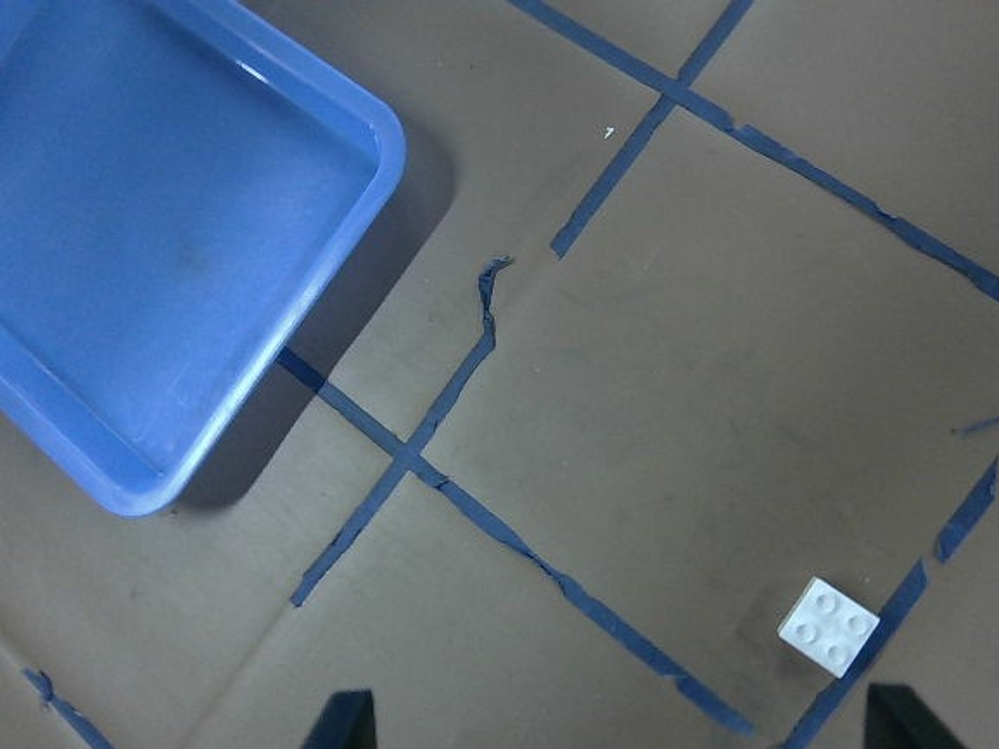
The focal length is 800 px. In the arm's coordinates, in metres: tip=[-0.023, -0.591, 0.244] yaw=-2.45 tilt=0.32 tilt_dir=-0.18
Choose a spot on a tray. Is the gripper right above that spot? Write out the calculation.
Tray: pixel (197, 172)
Spot straight below the gripper: (687, 606)
Gap right in the picture ≈ -0.282 m
Gap up in the picture ≈ 0.255 m
Picture right, in the arm's axes = (cos(yaw), sin(yaw)) = (cos(-2.45), sin(-2.45)) = (-0.770, -0.638)
Picture up, in the arm's axes = (-sin(yaw), cos(yaw)) = (0.638, -0.770)
Move = gap right × picture right + gap up × picture up = -0.282 × (-0.770, -0.638) + 0.255 × (0.638, -0.770) = (0.380, -0.016) m
Target = tip + move = (-0.023, -0.591) + (0.380, -0.016) = (0.357, -0.607) m
Distance to move = √(0.380² + (-0.016)²) = 0.380 m
Lined up (within 0.02 m)? 0.380 ≥ 0.02, so no
